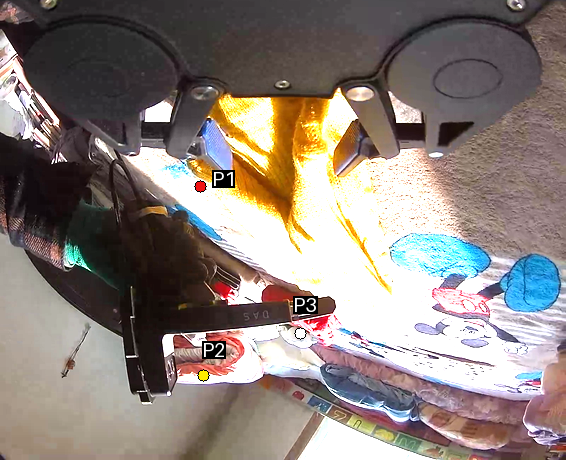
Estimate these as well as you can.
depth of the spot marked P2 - 101.4 centimeters
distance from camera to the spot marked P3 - 115.1 centimeters
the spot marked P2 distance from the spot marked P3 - 48.7 centimeters
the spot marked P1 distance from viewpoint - 39.8 centimeters
